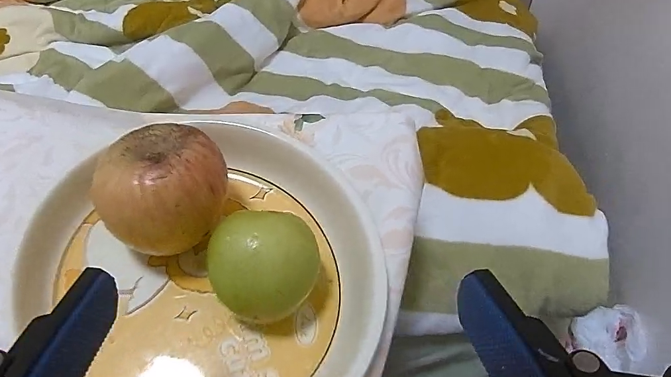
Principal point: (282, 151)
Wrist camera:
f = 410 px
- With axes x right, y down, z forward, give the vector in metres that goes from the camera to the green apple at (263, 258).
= (-0.009, 0.043, 0.173)
